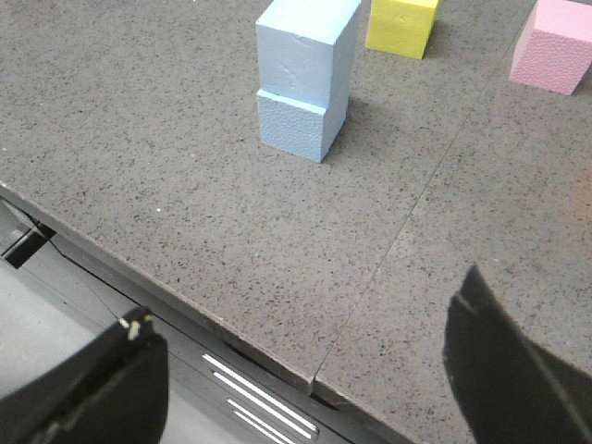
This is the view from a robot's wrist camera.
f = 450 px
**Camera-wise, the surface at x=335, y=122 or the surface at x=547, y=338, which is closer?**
the surface at x=547, y=338

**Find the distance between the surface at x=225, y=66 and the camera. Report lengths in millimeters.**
480 millimeters

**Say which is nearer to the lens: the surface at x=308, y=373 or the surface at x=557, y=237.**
the surface at x=308, y=373

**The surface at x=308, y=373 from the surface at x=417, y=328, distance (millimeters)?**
83 millimeters

